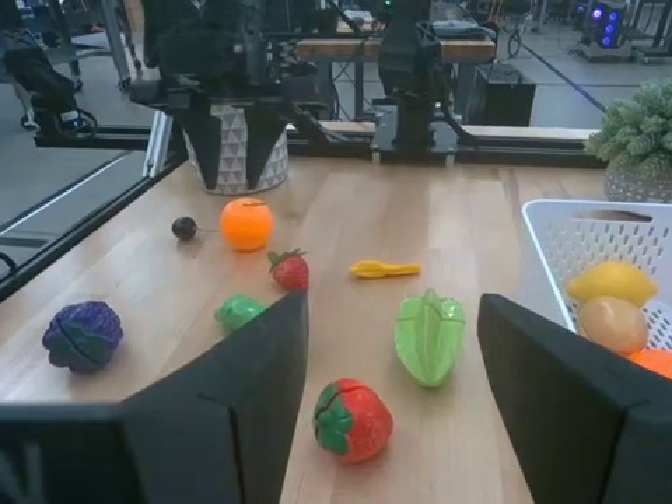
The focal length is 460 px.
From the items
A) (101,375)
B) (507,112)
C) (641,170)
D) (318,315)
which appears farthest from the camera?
(507,112)

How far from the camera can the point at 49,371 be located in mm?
338

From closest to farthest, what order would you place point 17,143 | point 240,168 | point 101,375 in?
point 101,375
point 240,168
point 17,143

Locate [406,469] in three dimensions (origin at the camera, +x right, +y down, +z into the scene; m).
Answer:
(0.041, 0.126, 0.263)

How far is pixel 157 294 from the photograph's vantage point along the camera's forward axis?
0.415m

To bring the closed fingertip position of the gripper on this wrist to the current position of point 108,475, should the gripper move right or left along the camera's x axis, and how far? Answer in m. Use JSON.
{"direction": "left", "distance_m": 0.031}

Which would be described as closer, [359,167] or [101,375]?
[101,375]

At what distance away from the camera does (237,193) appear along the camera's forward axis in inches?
23.12

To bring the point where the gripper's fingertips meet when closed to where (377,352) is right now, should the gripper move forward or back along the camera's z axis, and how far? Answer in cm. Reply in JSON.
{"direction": "forward", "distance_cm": 23.6}

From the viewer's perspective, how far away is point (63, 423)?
0.114 feet

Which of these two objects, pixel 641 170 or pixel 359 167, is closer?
pixel 641 170

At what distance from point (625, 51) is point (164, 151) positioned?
537.9 centimetres

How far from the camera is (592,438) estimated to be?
2.63 inches

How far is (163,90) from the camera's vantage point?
0.405 meters

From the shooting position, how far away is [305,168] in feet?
2.186

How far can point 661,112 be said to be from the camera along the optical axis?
453 mm

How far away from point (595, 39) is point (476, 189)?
5.184m

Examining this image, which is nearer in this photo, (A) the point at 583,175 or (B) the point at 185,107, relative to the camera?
(B) the point at 185,107

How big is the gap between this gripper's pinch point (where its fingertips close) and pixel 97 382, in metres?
0.295

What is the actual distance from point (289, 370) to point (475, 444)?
0.234 m

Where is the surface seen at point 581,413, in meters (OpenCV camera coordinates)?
(0.038, 0.025, 0.069)

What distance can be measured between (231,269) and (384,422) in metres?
0.242

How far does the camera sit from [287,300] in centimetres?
10.1

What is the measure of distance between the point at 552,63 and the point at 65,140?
182.42 inches

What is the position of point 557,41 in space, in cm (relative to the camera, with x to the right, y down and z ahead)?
(237.9, -226.1, 477.7)

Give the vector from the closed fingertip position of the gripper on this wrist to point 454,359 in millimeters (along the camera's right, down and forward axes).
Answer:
(65, 53, 194)

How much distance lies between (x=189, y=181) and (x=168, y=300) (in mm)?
276
